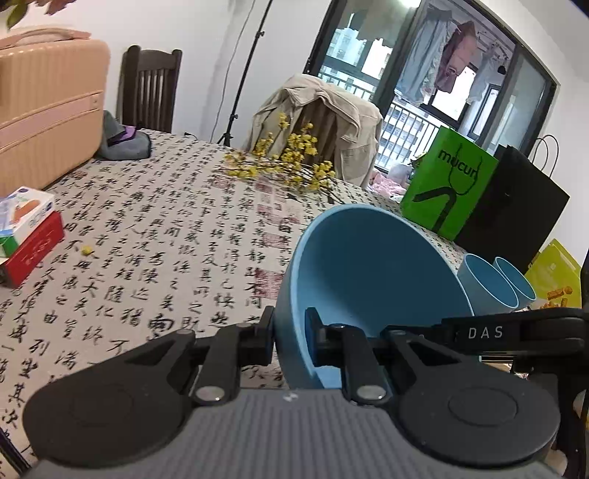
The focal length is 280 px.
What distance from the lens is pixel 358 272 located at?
0.198m

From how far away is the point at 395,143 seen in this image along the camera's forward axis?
3710 mm

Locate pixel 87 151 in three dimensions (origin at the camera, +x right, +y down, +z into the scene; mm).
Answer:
(-389, -179, 394)

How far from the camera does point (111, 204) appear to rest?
34.8cm

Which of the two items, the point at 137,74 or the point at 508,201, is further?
the point at 137,74

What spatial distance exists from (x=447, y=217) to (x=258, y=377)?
68.2cm

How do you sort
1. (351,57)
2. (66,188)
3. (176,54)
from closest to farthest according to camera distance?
(66,188) < (176,54) < (351,57)

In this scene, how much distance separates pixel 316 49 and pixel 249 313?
2.030 m

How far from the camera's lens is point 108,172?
0.424 meters

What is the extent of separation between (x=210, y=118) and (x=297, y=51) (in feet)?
2.540

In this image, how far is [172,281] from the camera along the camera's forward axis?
293 mm

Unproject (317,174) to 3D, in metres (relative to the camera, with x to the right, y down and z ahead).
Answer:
(0.055, -0.151, 0.568)

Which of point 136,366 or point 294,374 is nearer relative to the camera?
point 136,366

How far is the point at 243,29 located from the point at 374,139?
1084 millimetres

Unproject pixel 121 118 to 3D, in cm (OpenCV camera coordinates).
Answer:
(-56.0, -41.9, 71.0)

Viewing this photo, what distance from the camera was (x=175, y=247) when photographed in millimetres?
339

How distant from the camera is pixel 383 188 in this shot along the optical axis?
3375 millimetres

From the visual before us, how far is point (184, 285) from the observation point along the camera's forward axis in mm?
296

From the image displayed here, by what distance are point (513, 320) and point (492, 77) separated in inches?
139.04

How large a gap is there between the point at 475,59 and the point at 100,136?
3.637 meters

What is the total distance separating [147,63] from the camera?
2.283 feet

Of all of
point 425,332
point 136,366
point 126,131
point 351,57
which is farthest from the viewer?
point 351,57

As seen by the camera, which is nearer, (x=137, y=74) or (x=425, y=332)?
(x=425, y=332)
